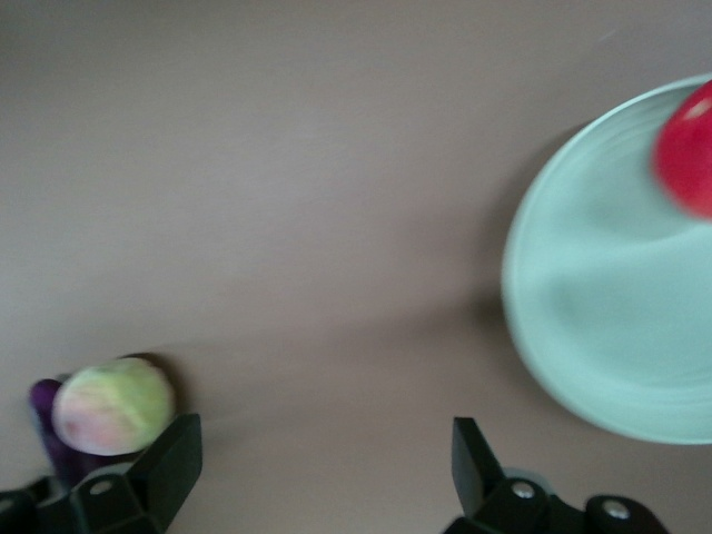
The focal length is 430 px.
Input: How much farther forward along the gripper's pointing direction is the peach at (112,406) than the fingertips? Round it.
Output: 14 centimetres.
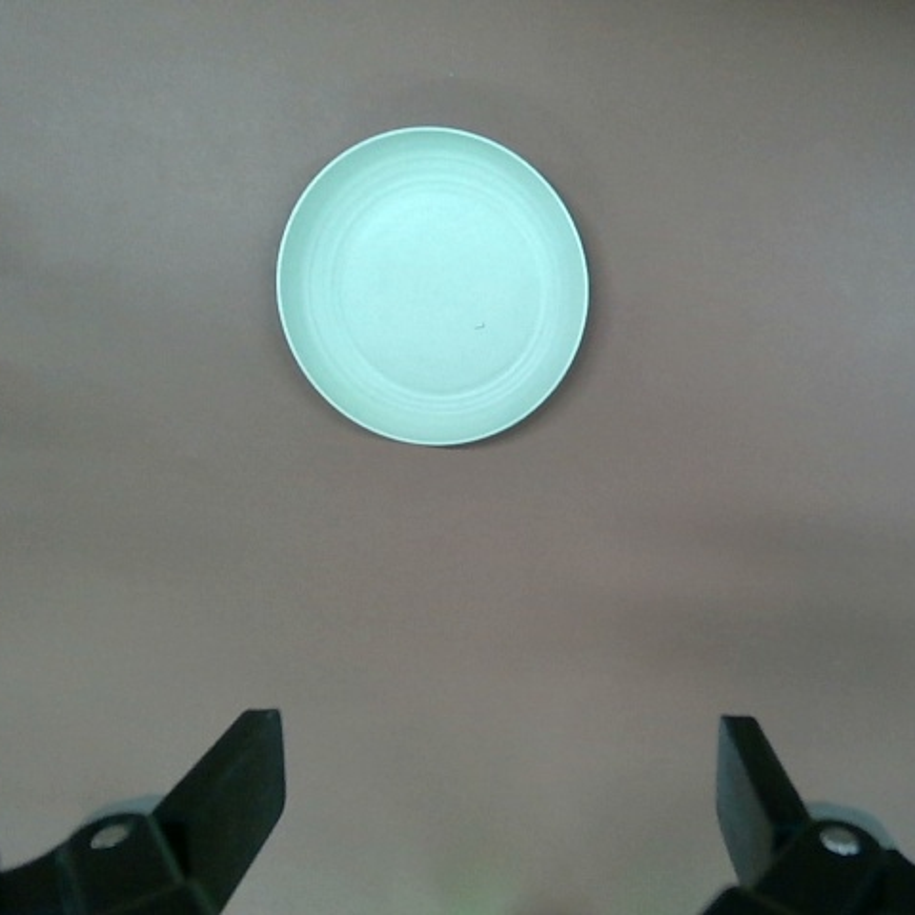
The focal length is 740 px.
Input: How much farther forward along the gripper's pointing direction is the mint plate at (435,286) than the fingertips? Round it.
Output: 41 centimetres.
